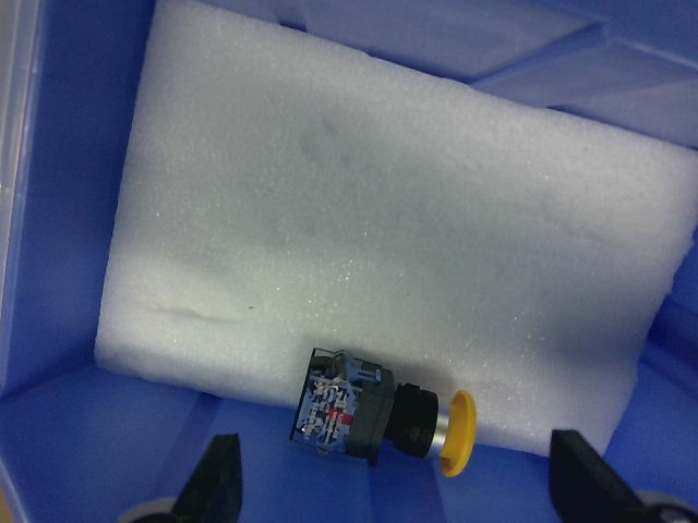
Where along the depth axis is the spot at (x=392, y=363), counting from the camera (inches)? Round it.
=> Around 10in.
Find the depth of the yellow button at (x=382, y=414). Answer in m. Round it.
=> 0.22m from the camera.
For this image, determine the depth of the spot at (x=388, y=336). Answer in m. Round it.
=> I'd say 0.24m.
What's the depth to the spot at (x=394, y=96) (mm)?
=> I'd estimate 217mm.
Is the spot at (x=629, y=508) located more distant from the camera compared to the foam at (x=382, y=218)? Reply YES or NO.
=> NO
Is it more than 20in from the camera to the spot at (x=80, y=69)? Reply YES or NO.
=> NO
